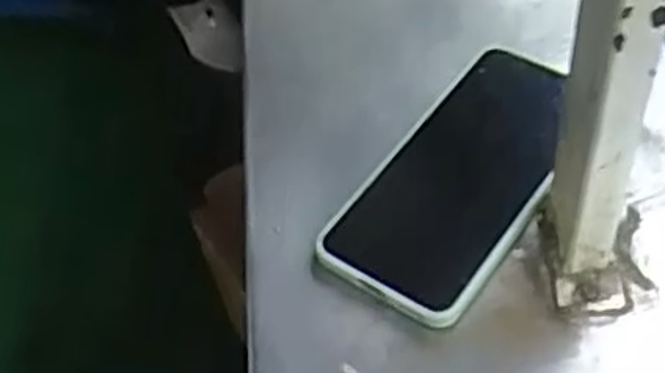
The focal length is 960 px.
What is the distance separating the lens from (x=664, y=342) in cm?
41.0

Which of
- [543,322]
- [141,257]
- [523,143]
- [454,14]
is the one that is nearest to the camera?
[543,322]

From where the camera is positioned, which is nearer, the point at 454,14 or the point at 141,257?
the point at 454,14

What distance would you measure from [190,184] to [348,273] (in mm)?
1296

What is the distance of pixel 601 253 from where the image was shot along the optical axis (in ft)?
1.396

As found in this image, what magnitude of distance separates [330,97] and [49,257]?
60.87 inches

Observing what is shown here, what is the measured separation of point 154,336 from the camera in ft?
6.239

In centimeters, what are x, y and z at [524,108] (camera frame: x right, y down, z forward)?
(9.9, -4.0, 48.6)

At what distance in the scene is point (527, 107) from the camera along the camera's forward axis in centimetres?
48.6

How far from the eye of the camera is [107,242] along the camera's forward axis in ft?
6.082

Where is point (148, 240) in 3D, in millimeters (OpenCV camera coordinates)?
(-336, 98, 1801)

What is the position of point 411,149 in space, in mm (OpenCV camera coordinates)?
(40, -19, 486)

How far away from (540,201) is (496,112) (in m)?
0.061

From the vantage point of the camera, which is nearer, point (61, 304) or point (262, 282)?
point (262, 282)

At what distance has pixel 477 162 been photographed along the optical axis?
47.6 cm

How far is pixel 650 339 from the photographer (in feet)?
1.351

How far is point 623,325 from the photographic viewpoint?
1.370 ft

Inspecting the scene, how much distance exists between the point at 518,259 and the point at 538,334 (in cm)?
4.1

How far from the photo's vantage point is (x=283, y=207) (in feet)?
1.535

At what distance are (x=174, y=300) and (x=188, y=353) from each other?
11.2 cm

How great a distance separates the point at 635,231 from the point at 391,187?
0.396 feet

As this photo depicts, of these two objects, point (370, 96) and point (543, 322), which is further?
point (370, 96)

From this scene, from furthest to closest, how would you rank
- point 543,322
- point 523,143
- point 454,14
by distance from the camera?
point 454,14, point 523,143, point 543,322
